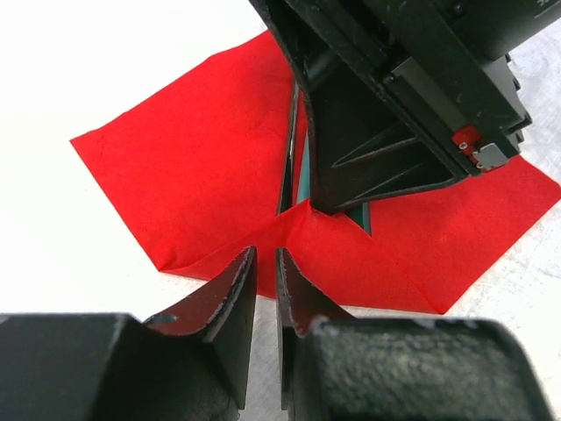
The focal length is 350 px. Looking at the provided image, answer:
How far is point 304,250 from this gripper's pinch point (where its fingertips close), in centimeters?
3.6

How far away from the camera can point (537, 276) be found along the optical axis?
0.181 metres

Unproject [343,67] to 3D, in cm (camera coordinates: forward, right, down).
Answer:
(11.2, 2.1, -4.8)

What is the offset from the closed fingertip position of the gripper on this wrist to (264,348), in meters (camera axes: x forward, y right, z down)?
(0.016, -0.002, 0.047)

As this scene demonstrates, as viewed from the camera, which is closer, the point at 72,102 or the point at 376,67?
the point at 376,67

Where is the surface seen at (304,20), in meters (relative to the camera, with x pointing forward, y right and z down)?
(0.095, 0.007, -0.054)

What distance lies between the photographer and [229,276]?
10.6 centimetres

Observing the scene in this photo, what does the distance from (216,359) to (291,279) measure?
4.5 cm

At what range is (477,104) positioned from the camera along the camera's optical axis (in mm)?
95

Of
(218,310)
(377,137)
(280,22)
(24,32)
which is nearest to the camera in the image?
(218,310)

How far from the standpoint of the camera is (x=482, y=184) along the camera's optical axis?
19.8cm

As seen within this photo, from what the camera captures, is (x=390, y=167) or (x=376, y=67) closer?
(x=376, y=67)

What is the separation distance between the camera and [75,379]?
0.097 ft

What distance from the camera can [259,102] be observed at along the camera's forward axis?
0.213 m

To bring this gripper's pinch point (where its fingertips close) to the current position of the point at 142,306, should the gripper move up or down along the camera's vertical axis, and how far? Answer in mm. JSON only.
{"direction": "down", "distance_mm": 29}

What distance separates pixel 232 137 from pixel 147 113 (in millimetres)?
55

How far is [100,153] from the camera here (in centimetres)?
19.9

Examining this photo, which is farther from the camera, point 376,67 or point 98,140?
point 98,140

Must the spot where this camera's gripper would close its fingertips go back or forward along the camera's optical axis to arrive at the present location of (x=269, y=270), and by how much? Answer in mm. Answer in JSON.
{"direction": "forward", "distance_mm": 28}

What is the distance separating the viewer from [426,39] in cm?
8.5

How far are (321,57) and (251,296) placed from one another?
0.277 ft

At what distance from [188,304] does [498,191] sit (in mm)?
190

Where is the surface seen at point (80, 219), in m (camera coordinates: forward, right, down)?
(0.186, -0.108, 0.003)

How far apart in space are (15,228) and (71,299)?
0.174 ft

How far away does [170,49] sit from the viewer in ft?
0.747

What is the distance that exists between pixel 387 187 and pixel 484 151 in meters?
0.050

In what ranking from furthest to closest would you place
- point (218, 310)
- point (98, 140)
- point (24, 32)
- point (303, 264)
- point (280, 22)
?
point (24, 32)
point (98, 140)
point (303, 264)
point (280, 22)
point (218, 310)
